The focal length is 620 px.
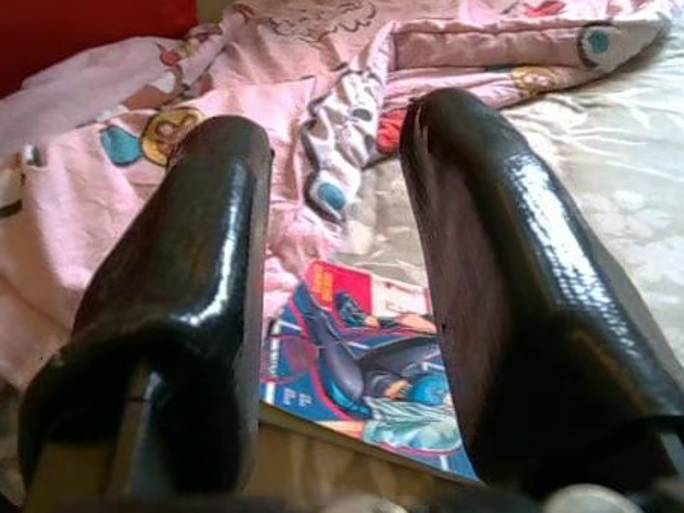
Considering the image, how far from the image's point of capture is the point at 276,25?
34.91 inches

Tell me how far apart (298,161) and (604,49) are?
0.446 m

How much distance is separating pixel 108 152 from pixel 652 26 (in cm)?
68.3

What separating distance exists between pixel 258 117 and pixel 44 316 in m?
0.281

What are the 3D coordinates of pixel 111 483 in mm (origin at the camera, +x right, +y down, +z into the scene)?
(-24, 24, 64)

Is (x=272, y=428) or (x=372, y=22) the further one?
(x=372, y=22)

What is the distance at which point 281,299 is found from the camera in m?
0.475

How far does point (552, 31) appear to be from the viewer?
74.6 cm

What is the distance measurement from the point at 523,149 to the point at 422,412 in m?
0.347

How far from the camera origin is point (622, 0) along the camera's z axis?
0.902 metres

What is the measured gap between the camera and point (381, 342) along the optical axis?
1.474 feet

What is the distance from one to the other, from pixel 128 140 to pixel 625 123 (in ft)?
1.776

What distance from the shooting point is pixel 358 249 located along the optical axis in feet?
1.789

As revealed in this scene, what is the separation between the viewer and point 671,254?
526 millimetres

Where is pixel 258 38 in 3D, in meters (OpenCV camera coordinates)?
(-0.120, -0.311, 0.850)

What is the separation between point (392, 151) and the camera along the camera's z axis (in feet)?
2.106

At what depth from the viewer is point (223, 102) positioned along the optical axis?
617mm

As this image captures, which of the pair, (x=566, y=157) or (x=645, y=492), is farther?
(x=566, y=157)

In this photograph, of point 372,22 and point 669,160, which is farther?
point 372,22

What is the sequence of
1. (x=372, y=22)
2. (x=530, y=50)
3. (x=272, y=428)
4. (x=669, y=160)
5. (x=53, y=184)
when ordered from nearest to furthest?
(x=272, y=428) → (x=53, y=184) → (x=669, y=160) → (x=530, y=50) → (x=372, y=22)

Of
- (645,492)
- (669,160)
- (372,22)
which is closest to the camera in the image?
(645,492)

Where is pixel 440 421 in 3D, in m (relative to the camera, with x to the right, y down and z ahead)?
(0.064, 0.107, 0.400)

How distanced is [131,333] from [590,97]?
76.6cm
